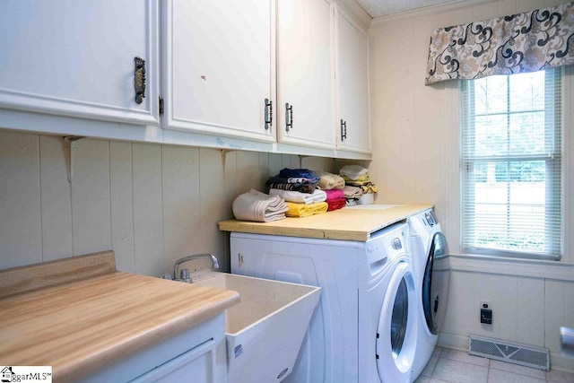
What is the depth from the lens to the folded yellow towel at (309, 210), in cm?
192.0
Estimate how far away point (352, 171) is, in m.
2.818
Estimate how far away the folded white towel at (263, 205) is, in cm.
178.1
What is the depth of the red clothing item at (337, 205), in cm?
233.4
